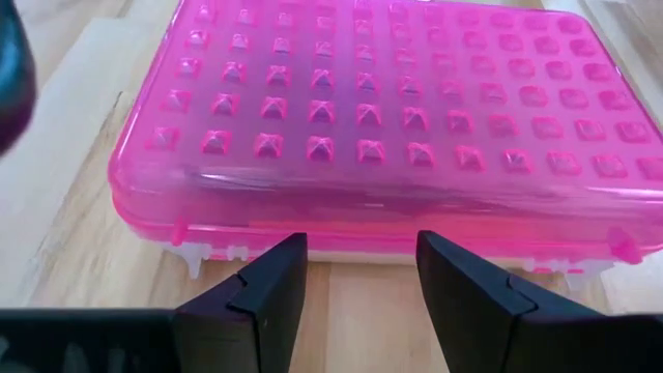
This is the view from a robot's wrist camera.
(1) After a 2 inches push forward along its pointing axis, is the end effector still shy of the bright pink studded lid seen at 383,114? True or false?
Solution: False.
